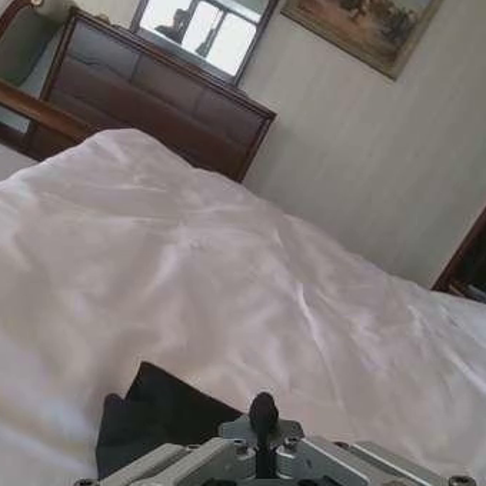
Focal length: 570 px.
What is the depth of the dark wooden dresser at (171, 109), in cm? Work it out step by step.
Real size ≈ 112.9 cm
Edge pixels: (57, 52), (255, 152)
Size in pixels = √((255 - 57)² + (152 - 52)²) = 222 px
Depth = focal length · real size / size in pixels = 570 · 112.9 / 222 = 289.9 cm
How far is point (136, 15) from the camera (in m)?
3.168
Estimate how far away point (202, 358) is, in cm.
52.4
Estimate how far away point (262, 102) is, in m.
3.430
